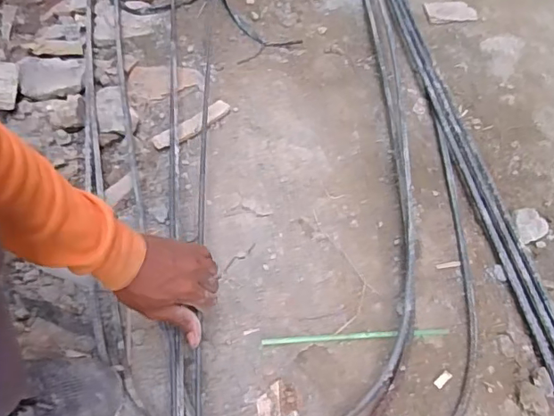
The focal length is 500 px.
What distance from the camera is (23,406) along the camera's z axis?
0.495 m

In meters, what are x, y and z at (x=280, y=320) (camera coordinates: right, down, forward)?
(0.005, 0.141, 0.629)

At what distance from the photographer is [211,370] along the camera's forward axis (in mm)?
592

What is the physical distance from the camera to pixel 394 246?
0.693 metres

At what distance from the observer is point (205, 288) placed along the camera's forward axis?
0.548 meters

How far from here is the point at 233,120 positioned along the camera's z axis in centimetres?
86.1

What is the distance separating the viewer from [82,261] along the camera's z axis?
1.530ft

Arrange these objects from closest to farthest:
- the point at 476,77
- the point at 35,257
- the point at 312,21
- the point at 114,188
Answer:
the point at 35,257
the point at 114,188
the point at 476,77
the point at 312,21

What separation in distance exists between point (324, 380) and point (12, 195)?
14.87 inches

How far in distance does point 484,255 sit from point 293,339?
305mm

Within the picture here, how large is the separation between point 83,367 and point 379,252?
1.307 ft

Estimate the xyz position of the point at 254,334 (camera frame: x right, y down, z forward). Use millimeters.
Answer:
(-28, 157, 618)

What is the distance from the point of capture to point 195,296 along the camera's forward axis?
53.3 cm

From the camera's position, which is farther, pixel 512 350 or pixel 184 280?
pixel 512 350

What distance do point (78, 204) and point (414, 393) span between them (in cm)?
42.2

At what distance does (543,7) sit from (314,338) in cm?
92.4

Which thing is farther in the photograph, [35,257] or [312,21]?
[312,21]

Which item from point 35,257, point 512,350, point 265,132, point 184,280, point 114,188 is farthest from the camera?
point 265,132

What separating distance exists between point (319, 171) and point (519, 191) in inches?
12.45

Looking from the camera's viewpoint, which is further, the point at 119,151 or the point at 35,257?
the point at 119,151

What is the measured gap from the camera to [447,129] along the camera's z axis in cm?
84.2

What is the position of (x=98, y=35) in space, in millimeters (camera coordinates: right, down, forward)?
(-365, -353, 1024)

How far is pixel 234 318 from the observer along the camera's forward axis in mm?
632
